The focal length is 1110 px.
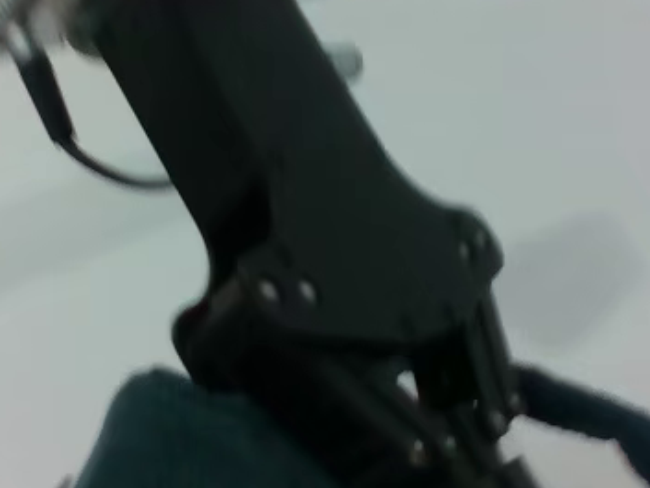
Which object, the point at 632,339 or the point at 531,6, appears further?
the point at 531,6

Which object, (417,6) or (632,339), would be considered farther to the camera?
(417,6)

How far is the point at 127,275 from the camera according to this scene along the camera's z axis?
0.58 m

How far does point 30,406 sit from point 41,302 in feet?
0.22

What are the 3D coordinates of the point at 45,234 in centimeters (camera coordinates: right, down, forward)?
(-15.3, -0.5, 60.5)

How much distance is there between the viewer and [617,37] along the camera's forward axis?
72.3cm

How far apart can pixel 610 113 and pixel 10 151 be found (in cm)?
35.7

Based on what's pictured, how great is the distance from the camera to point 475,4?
0.76 meters

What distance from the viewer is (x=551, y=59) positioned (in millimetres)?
711

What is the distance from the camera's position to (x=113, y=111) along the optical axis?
2.246ft

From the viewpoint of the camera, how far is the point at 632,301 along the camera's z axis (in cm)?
56.7

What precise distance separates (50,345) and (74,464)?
73 mm

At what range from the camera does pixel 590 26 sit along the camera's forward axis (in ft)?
2.40

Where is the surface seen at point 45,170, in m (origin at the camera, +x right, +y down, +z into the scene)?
(-0.163, -0.043, 0.642)

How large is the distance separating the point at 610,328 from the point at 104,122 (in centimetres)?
32.2

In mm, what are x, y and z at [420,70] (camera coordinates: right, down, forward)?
(60, -109, 707)

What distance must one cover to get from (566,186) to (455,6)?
0.19 meters

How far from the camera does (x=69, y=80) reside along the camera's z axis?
0.71m

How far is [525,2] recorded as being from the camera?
0.76 m

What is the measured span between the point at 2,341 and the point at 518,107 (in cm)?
33.2
